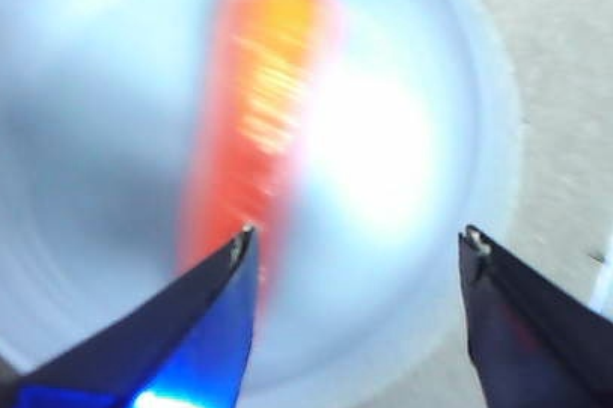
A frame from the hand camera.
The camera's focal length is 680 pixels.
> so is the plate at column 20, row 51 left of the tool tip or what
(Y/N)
Y
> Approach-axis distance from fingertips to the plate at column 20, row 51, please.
16.2 centimeters ahead.
